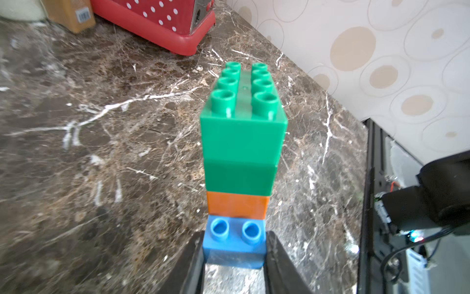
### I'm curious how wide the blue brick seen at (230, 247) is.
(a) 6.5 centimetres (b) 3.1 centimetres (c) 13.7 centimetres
(b)

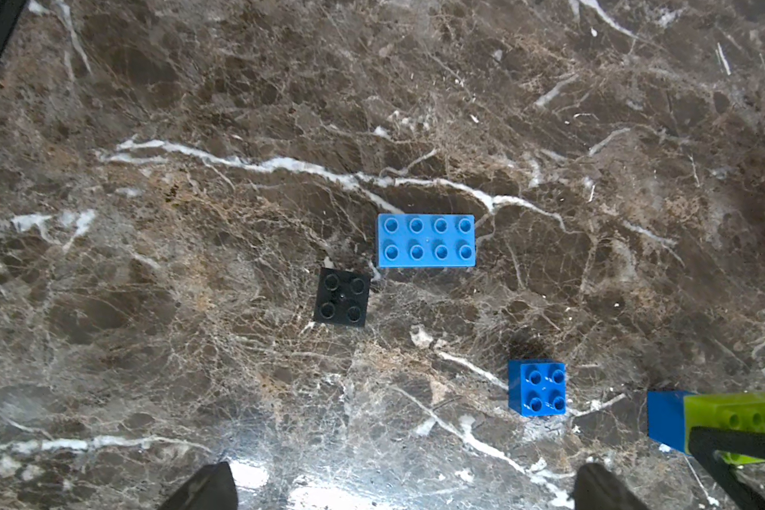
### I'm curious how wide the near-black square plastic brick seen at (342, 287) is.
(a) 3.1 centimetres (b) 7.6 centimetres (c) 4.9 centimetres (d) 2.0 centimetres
(a)

